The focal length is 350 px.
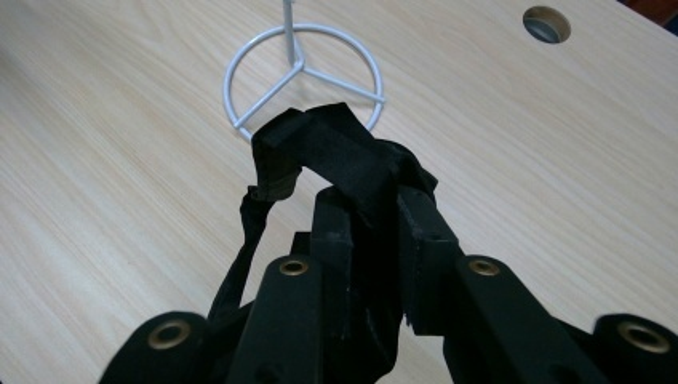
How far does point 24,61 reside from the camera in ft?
0.967

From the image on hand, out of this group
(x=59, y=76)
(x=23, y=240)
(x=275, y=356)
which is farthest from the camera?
(x=59, y=76)

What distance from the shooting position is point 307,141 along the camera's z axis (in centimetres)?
9.8

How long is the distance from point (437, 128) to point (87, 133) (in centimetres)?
28.6

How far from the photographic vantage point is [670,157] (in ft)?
0.991

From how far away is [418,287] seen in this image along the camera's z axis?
75 mm

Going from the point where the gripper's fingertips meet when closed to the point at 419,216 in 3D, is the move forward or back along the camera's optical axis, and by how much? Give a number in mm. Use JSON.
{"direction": "back", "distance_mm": 29}

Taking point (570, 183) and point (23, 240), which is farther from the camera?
point (570, 183)

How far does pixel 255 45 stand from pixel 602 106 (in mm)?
322

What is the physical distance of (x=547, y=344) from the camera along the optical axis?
0.051 metres

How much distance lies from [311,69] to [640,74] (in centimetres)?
31.5

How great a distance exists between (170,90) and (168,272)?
154 millimetres

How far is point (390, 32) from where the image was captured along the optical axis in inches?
12.95

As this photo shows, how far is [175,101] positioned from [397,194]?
25.9 cm

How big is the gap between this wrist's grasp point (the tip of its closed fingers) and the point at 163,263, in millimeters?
192

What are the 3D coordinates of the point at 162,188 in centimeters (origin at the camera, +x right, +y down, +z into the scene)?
(-13.4, -0.3, 26.4)

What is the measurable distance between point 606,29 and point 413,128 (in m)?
0.240

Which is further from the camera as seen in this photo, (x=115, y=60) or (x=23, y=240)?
(x=115, y=60)

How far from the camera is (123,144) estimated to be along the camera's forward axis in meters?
0.275

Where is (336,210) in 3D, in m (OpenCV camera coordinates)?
(0.000, 0.005, 0.091)

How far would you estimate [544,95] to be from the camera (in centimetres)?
31.5

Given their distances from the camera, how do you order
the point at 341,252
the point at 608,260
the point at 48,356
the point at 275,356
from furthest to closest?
the point at 608,260
the point at 48,356
the point at 341,252
the point at 275,356

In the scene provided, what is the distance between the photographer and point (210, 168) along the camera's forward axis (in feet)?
0.891

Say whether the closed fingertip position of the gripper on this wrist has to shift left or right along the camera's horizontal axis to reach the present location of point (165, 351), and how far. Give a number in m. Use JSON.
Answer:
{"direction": "left", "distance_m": 0.036}

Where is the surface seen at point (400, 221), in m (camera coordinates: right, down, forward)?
(0.016, 0.008, 0.090)

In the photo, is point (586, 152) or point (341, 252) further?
point (586, 152)

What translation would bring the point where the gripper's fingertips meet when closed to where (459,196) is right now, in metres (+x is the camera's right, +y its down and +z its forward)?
(0.088, -0.003, 0.165)
